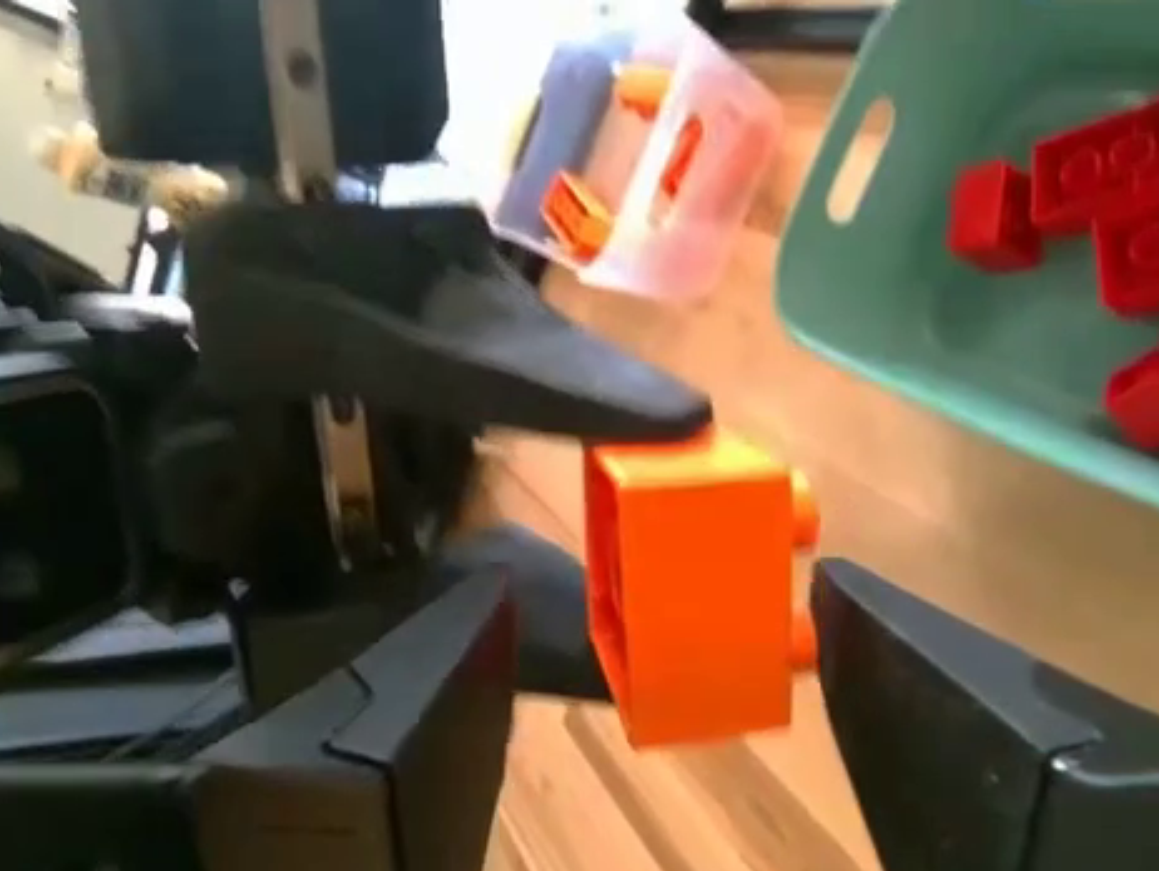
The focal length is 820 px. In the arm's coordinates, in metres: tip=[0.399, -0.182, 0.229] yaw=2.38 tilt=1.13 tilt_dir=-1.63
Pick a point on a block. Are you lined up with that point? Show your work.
Block: at (693, 596)
Where the gripper would land if it went straight down: (673, 593)
Gap right in the image ≈ 0.004 m
Gap up in the image ≈ -0.002 m
Image right, in the arm's axes = (cos(yaw), sin(yaw)) = (cos(2.38), sin(2.38)) = (-0.724, 0.690)
Image up, in the arm's axes = (-sin(yaw), cos(yaw)) = (-0.690, -0.724)
Move = gap right × image right + gap up × image up = 0.004 × (-0.724, 0.690) + (-0.002) × (-0.690, -0.724) = (-0.002, 0.004) m
Target = tip + move = (0.399, -0.182) + (-0.002, 0.004) = (0.397, -0.178) m
Distance to move = √((-0.002)² + 0.004²) = 0.004 m
Lined up (within 0.02 m)? 0.004 < 0.02, so yes
